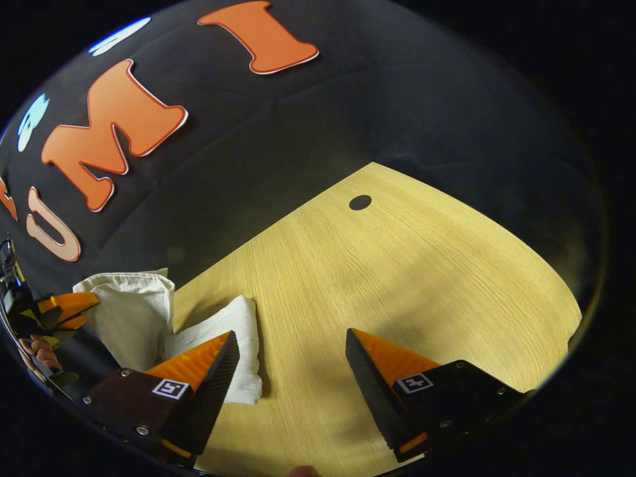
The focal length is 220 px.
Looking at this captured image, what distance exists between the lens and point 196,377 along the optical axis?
0.07 meters

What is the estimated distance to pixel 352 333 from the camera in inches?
5.46

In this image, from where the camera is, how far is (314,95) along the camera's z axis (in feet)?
1.20

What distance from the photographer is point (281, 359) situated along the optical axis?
281mm

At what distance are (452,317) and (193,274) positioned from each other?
2.265ft

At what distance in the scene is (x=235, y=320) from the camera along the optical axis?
0.34m

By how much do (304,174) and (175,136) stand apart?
1.049ft

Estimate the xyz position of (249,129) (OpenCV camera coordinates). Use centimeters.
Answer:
(-13.2, -25.8, 36.8)

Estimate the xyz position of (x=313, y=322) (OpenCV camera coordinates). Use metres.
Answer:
(-0.003, 0.151, 0.311)

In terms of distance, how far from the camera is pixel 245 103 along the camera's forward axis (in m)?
0.32

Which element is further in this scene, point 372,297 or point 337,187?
point 337,187

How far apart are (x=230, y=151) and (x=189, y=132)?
102mm

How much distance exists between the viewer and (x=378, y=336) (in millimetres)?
246

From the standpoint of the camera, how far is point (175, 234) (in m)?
0.47

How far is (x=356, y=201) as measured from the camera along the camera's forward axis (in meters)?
0.48

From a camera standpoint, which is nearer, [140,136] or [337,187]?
[140,136]

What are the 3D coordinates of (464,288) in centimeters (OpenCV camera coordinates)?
(20.2, 7.3, 23.0)

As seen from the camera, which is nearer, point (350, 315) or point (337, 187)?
point (350, 315)

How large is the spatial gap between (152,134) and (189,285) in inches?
21.27

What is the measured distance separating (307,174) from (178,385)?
52.1cm

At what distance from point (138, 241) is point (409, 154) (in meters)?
0.82

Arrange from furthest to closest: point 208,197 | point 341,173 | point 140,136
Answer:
point 341,173 > point 208,197 > point 140,136

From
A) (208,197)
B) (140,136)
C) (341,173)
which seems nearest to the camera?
(140,136)
